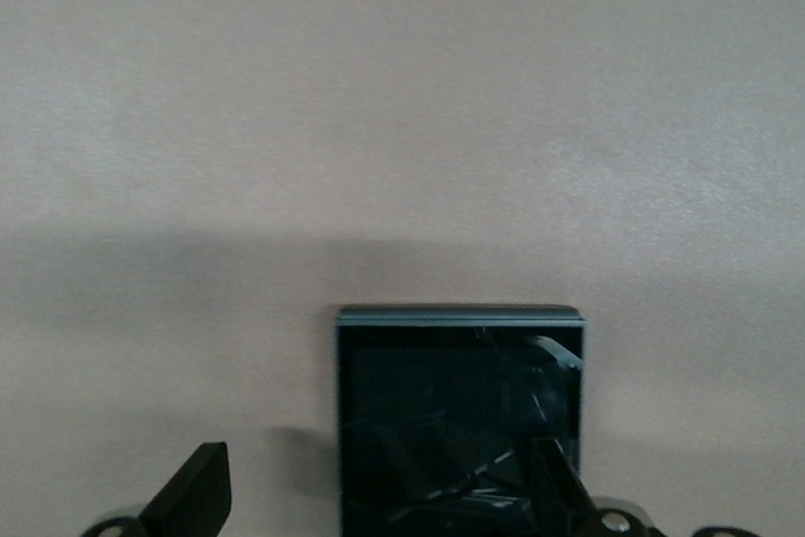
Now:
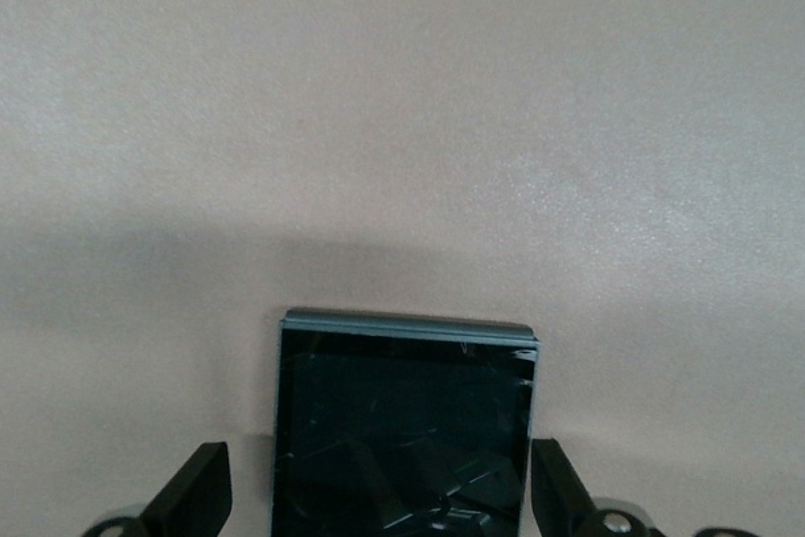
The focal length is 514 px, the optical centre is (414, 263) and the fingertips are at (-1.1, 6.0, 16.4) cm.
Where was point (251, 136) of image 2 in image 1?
[291, 145]
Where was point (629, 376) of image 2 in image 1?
[675, 348]
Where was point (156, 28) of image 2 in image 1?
[193, 50]
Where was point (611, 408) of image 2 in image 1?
[659, 380]
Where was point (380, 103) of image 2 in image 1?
[411, 102]
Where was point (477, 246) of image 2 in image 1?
[516, 233]
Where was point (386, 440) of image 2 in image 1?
[444, 426]
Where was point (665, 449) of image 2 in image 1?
[716, 417]
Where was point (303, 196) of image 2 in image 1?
[345, 198]
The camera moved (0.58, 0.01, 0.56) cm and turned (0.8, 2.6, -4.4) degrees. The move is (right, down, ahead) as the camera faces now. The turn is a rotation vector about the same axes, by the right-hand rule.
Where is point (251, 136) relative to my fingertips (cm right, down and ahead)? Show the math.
In image 1: (291, 145)
Lens distortion: small
Without the rotation = (291, 145) rotated by (-0.8, -2.6, 4.4) degrees = (276, 141)
Shift in x = 276 − 251 = 25 px
Pixels from centre = 276 − 414 = -138 px
Depth = (focal length × move right − pixels from centre × move ahead) ÷ shift = (514 × 0.58 − (-138) × 0.56) ÷ 25 = (298.12 − (-77.28)) ÷ 25 = 375.4 ÷ 25 = 15.0 cm
Right of the camera = (x − centre x) × depth ÷ focal length = (251 − 414) × 15.0 ÷ 514 = -4.8 cm
Down from the camera = (y − centre y) × depth ÷ focal length = (136 − 263) × 15.0 ÷ 514 = -3.7 cm
Offset = (right, down, depth) − fingertips = (-4.8, -3.7, 15.0) − (-1.1, 6.0, 16.4) = (-3.7, -9.7, -1.4) cm
Between the fingers? no
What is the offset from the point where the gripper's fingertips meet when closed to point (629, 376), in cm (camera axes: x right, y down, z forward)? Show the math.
In image 1: (675, 348)
Lens distortion: small
Without the rotation = (675, 348) rotated by (-0.8, -2.6, 4.4) degrees = (640, 372)
Shift in x = 640 − 629 = 11 px
Pixels from centre = 640 − 414 = 226 px
Depth = (focal length × move right − pixels from centre × move ahead) ÷ shift = (514 × 0.58 − 226 × 0.56) ÷ 11 = (298.12 − 126.56) ÷ 11 = 171.56 ÷ 11 = 15.6 cm
Right of the camera = (x − centre x) × depth ÷ focal length = (629 − 414) × 15.6 ÷ 514 = 6.5 cm
Down from the camera = (y − centre y) × depth ÷ focal length = (376 − 263) × 15.6 ÷ 514 = 3.4 cm
Offset = (right, down, depth) − fingertips = (6.5, 3.4, 15.6) − (-1.1, 6.0, 16.4) = (7.6, -2.6, -0.8) cm
Between the fingers? no
